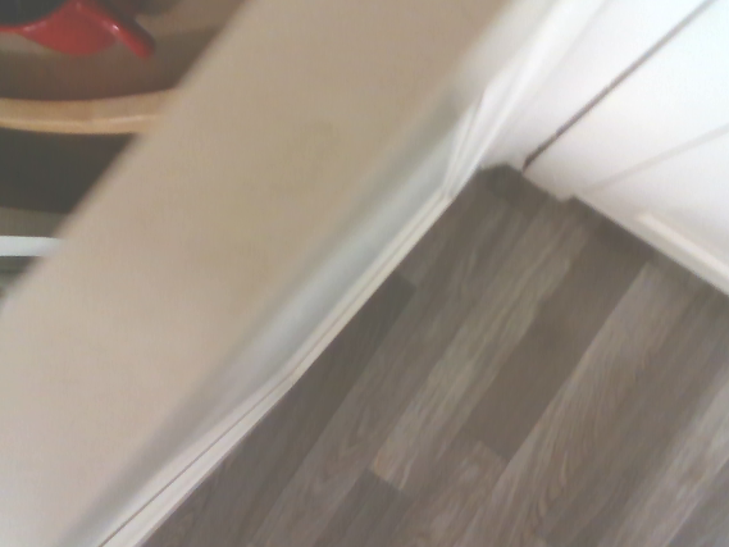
The red mug at (64, 23) sits 39 cm from the camera.
The distance between the lens and the point at (618, 327) is 86 cm.
The image puts the point at (209, 511) at a depth of 90 cm.
The point at (361, 501) is at a depth of 89 cm.
